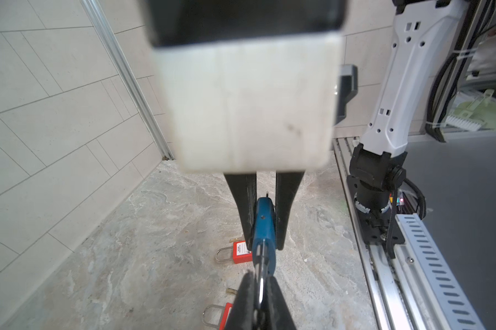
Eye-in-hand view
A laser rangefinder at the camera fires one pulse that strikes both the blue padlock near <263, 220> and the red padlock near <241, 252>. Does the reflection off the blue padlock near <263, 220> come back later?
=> No.
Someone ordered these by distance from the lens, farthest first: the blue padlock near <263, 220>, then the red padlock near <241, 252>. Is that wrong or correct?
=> Wrong.
